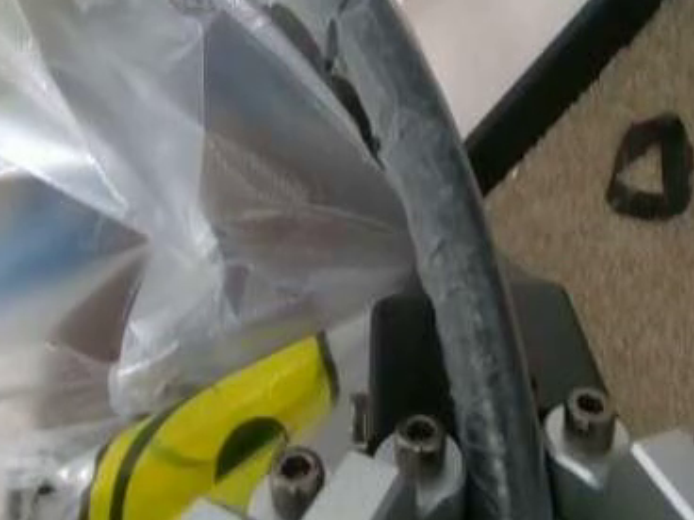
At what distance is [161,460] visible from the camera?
14.0 centimetres

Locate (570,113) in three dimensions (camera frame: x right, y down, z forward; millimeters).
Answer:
(183, -90, 491)

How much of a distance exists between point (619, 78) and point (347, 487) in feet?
1.52

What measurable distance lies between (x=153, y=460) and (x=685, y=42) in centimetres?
44.6

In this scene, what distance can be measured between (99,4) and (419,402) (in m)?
0.10

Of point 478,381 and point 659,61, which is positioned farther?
point 659,61

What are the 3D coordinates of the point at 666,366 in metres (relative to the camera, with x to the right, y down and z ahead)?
(0.208, 0.052, 0.385)

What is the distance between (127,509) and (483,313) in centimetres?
9.5

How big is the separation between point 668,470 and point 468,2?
39.6cm

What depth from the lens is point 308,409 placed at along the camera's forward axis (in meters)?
0.14

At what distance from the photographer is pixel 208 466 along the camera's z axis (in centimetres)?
13.8

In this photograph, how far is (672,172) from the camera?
419 mm

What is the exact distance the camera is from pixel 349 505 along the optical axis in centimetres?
7.4

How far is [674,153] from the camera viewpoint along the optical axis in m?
0.42

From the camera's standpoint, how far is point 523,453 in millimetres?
83

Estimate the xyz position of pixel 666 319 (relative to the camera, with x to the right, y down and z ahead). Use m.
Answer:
(0.212, 0.030, 0.393)

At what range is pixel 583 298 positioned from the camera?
44.1 cm

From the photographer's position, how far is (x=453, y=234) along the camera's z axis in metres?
0.09

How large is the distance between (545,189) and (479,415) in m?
0.43
